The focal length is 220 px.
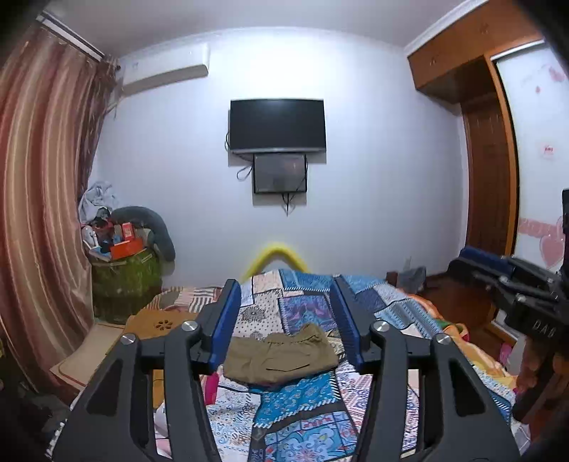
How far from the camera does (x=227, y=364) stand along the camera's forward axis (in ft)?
1.627

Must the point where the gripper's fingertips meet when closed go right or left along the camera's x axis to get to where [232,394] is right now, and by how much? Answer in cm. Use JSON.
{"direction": "left", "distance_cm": 13.6}

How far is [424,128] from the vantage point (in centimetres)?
173.1

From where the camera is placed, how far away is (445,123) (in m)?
1.746

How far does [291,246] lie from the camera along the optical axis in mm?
1764

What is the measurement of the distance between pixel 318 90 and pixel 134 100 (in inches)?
66.01

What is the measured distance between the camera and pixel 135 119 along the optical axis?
142.8 centimetres

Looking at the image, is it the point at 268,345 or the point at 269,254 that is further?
the point at 269,254

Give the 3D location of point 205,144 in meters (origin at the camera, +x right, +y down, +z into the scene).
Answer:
(-0.639, -0.670, 1.555)

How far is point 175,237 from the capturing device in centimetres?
163.5

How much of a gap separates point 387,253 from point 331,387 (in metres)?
1.750

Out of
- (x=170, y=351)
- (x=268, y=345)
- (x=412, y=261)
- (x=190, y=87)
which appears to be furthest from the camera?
(x=412, y=261)

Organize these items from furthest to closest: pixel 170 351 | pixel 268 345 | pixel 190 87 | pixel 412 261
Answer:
pixel 412 261 → pixel 190 87 → pixel 268 345 → pixel 170 351

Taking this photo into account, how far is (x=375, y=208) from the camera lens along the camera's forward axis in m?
1.799

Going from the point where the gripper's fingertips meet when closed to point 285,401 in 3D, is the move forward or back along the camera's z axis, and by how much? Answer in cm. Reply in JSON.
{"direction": "forward", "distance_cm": 25.4}

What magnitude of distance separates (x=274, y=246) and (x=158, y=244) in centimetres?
93.9

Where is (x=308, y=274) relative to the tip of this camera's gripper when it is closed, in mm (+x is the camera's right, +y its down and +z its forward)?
(113, 192, 931)

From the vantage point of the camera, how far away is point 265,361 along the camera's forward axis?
0.502 meters

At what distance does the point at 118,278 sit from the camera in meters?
1.168

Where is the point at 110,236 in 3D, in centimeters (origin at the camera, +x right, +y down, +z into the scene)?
(-134.7, 6.0, 127.4)

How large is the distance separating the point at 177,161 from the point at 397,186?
1.915m

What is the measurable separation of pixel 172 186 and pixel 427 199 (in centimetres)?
236.6

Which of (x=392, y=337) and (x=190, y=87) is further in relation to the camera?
(x=190, y=87)

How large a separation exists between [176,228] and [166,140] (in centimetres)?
73.8

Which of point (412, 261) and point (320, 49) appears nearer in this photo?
point (320, 49)

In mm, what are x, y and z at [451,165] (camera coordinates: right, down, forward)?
(1832, -702, 1834)

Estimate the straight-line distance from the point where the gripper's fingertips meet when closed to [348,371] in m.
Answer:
0.438
